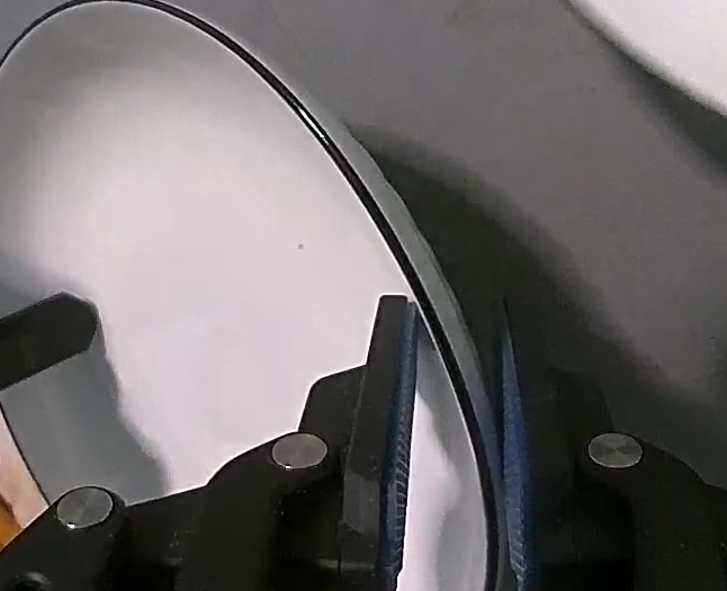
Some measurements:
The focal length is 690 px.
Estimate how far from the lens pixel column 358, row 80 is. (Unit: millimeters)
163 millimeters

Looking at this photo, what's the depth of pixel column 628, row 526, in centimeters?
7.2 centimeters

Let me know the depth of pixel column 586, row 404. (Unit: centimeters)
9.3 centimeters

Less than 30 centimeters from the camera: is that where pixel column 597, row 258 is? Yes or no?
Yes

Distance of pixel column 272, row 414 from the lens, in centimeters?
16.4 centimeters

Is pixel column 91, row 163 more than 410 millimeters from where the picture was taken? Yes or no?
No

